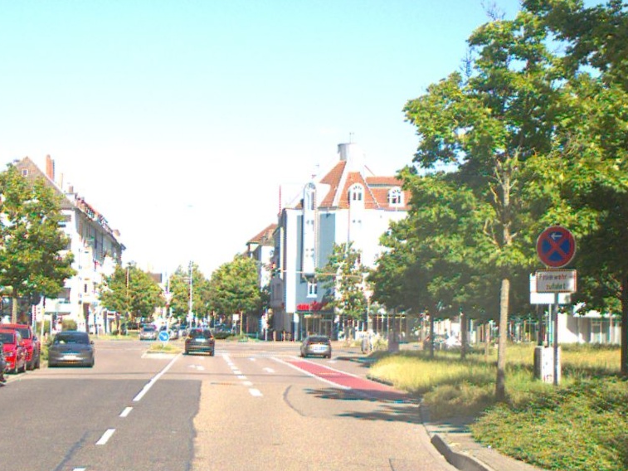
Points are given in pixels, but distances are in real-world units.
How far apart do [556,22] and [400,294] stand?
57.5m

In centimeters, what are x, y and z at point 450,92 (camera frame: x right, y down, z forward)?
(257, -257, 2577)

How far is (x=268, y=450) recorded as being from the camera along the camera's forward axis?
16786mm

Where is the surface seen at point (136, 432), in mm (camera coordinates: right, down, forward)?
(-2560, 2706, 19115)

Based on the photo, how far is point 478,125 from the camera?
1078 inches

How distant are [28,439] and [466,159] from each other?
13945 millimetres

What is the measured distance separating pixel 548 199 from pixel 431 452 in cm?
1185

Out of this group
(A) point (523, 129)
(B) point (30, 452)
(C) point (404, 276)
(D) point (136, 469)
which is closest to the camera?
(D) point (136, 469)

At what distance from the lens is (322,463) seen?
15.4 m

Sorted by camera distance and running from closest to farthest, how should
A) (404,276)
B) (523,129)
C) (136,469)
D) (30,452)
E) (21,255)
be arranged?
1. (136,469)
2. (30,452)
3. (523,129)
4. (21,255)
5. (404,276)

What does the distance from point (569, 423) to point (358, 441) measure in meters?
4.90

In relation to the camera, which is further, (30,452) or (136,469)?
(30,452)

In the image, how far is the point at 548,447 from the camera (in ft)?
49.0

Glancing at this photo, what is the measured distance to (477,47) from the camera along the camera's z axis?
1104 inches

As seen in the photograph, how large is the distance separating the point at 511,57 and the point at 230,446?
13112mm

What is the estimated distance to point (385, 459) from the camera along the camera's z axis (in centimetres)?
1631

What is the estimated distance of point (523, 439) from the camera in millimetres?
15860

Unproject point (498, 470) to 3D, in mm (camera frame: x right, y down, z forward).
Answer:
(1936, 2350, 13985)

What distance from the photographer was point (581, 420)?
15338 mm

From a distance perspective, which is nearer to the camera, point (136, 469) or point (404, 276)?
point (136, 469)

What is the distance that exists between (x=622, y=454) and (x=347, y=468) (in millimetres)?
2970

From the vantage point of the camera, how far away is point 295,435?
19.6m
